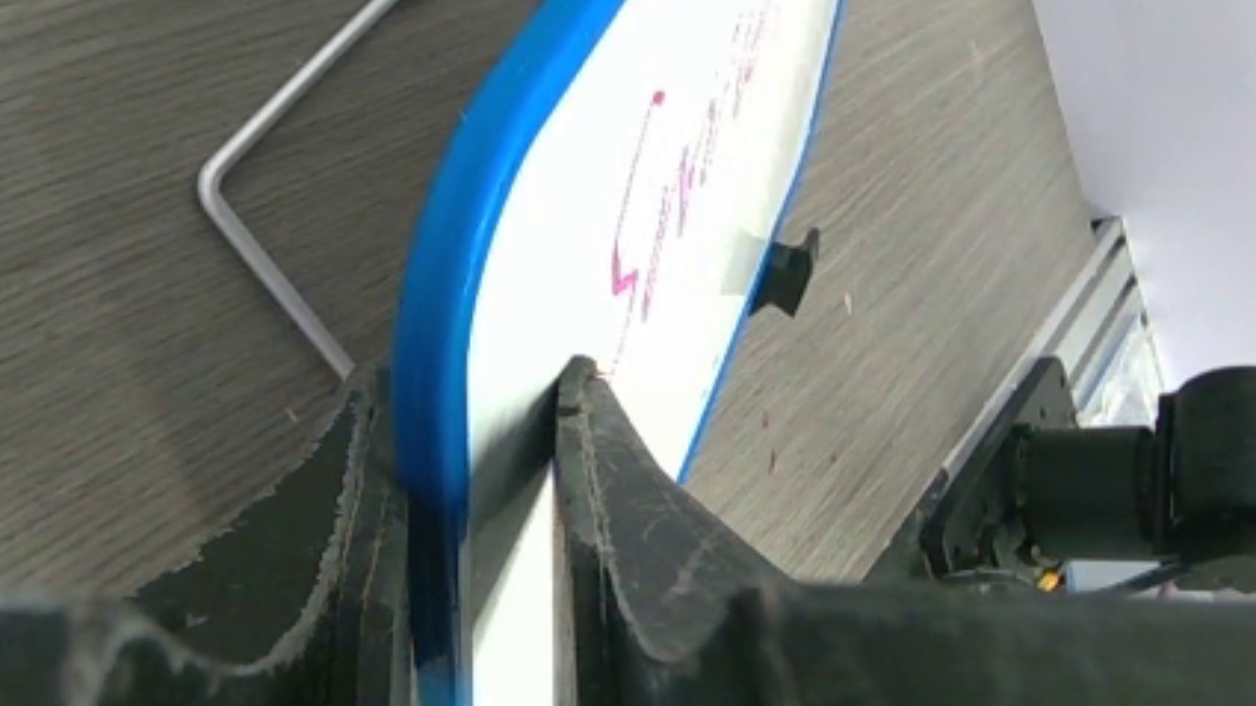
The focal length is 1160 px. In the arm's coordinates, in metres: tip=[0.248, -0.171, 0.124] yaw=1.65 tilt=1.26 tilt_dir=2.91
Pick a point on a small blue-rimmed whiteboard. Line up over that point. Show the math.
Small blue-rimmed whiteboard: pixel (622, 166)
Spot straight below the gripper: (70, 451)
Error right in the image ≈ 0.001 m
Error up in the image ≈ 0.026 m
Image right, in the arm's axes = (cos(yaw), sin(yaw)) = (cos(1.65), sin(1.65)) = (-0.079, 0.997)
Image up, in the arm's axes = (-sin(yaw), cos(yaw)) = (-0.997, -0.079)
Move = error right × image right + error up × image up = 0.001 × (-0.079, 0.997) + 0.026 × (-0.997, -0.079) = (-0.026, -0.001) m
New position = tip + move = (0.248, -0.171) + (-0.026, -0.001) = (0.222, -0.172) m
Distance to move = √((-0.026)² + (-0.001)²) = 0.026 m
Lined up before moving (within 0.02 m)? 0.026 ≥ 0.02, so no
